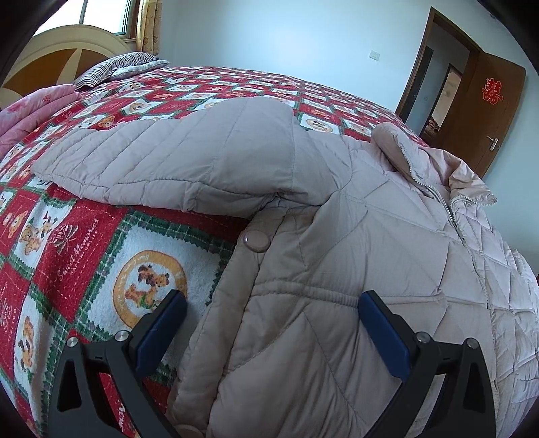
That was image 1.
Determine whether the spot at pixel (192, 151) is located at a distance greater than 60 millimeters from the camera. Yep
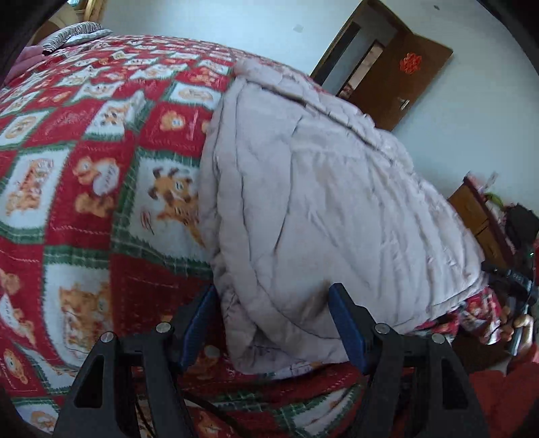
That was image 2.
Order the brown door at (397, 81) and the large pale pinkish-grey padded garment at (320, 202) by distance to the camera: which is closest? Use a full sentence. Looking at the brown door at (397, 81) and the large pale pinkish-grey padded garment at (320, 202), the camera sits closer to the large pale pinkish-grey padded garment.
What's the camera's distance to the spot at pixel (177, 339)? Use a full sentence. Along the camera's viewing axis, the spot at pixel (177, 339) is 64 millimeters out.
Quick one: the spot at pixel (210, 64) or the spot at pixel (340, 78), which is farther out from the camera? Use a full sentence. Of the pair the spot at pixel (340, 78) and the spot at pixel (210, 64), the one farther out is the spot at pixel (340, 78).
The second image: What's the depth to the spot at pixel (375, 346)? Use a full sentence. The spot at pixel (375, 346) sits 63 millimeters from the camera.
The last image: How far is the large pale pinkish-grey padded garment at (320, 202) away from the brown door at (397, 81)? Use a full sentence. The distance separating the large pale pinkish-grey padded garment at (320, 202) and the brown door at (397, 81) is roughly 2623 millimeters.
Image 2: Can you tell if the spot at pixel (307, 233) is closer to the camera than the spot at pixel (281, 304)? Nope
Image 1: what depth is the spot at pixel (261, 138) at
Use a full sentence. The estimated depth of the spot at pixel (261, 138) from the camera is 160 millimeters.
